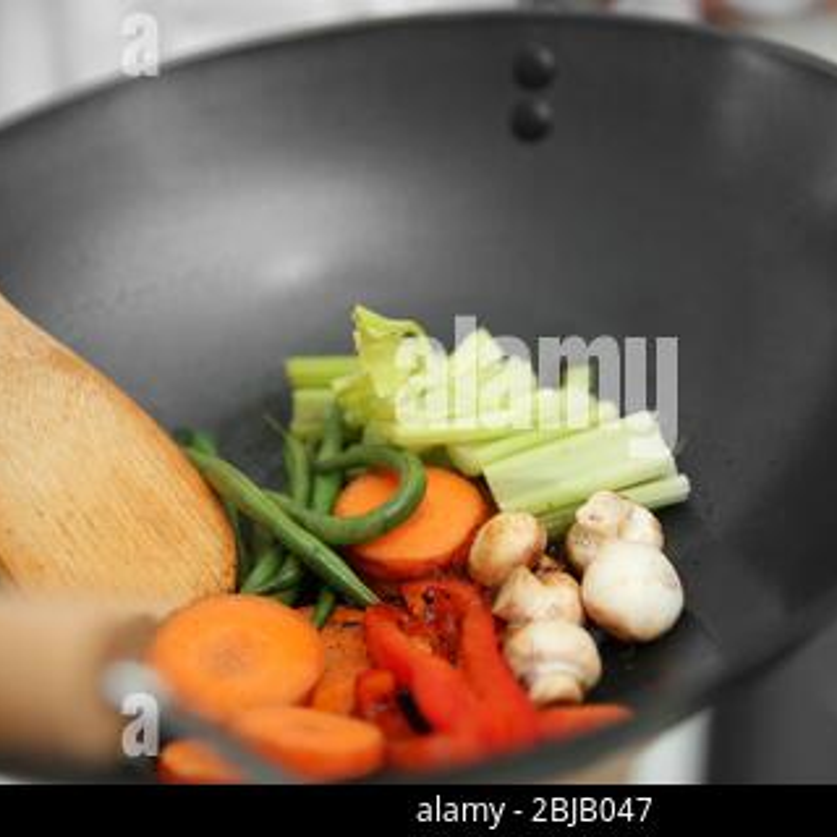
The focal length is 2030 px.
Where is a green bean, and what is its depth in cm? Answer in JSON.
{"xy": [281, 527], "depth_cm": 54.5}
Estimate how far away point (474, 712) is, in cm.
47.8
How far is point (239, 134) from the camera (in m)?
0.613
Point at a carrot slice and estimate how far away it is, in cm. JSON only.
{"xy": [236, 655], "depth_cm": 49.9}
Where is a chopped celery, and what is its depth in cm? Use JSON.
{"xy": [581, 466], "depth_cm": 57.4}
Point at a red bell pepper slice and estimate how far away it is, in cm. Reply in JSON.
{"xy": [482, 663], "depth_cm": 49.7}
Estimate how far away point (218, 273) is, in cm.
60.7
